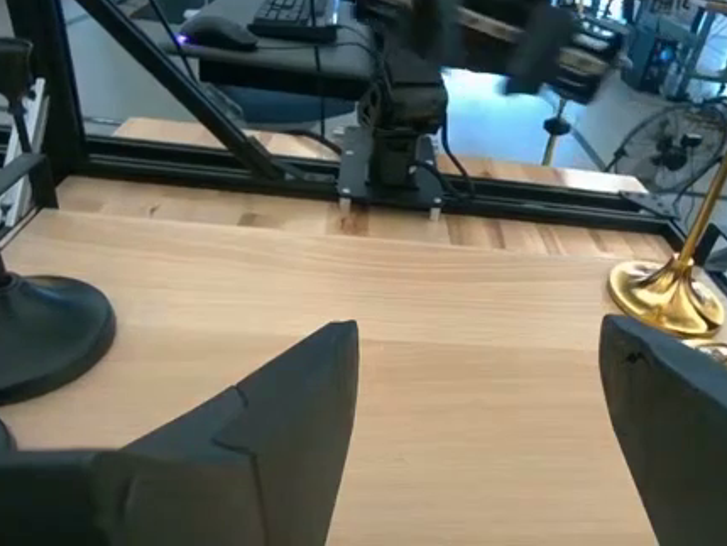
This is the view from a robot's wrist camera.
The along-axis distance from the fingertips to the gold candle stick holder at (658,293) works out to 19.0 cm.
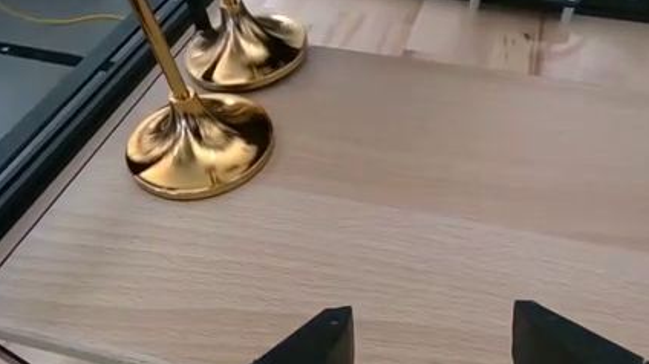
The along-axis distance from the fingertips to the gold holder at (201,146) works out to 11.8 cm.
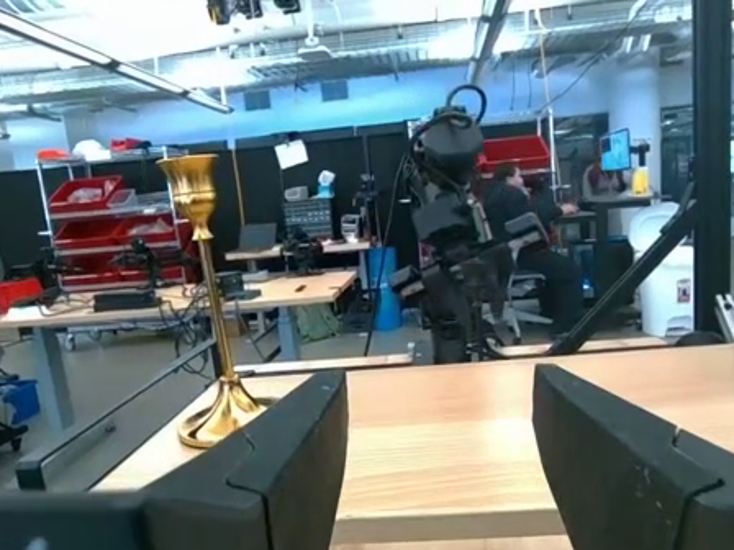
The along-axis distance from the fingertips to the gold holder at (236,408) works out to 17.6 cm.
